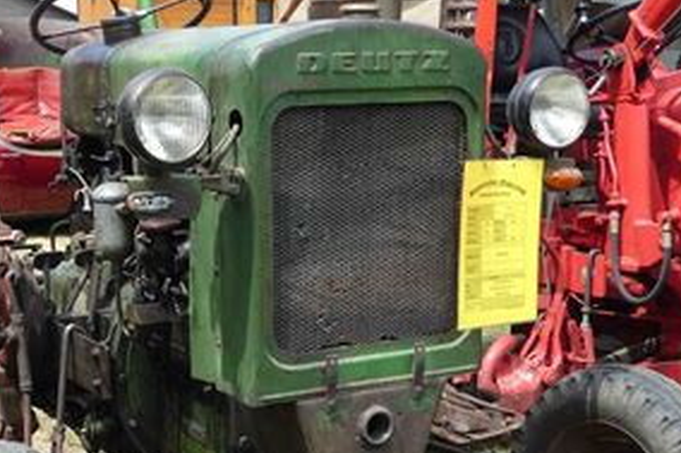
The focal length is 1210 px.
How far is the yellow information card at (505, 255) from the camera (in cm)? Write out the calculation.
Edges: (502, 159), (497, 328)
Real span ≈ 34.4 cm
Apparent span = √((502 - 497)² + (328 - 159)²) = 169 px
Distance = focal length · real span / apparent span = 1210 · 34.4 / 169 = 246.3 cm
